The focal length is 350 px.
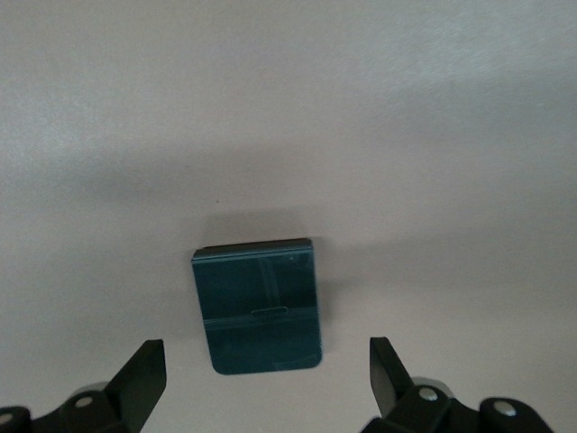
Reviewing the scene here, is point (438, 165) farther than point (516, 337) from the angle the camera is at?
No

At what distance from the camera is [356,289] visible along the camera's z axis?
0.22 metres

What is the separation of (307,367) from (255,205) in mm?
109

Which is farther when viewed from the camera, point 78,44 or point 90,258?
point 90,258

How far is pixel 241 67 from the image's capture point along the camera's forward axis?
18.6 centimetres

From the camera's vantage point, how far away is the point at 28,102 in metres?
0.19

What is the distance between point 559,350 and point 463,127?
0.17 meters

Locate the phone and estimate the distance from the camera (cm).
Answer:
(260, 305), 20.9 cm

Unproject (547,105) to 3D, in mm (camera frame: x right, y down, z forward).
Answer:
(143, -62, 192)

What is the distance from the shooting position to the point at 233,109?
0.632ft

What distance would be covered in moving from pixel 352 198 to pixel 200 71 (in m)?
0.11

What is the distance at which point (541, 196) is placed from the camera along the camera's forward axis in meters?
0.21

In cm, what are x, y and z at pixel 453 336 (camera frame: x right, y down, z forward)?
(10.9, 7.9, 23.2)

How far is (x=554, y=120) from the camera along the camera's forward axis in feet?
0.64

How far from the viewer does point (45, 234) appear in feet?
0.70

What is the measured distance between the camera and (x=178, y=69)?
0.612ft

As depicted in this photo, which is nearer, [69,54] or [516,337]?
[69,54]

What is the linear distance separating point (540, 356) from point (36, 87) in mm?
355
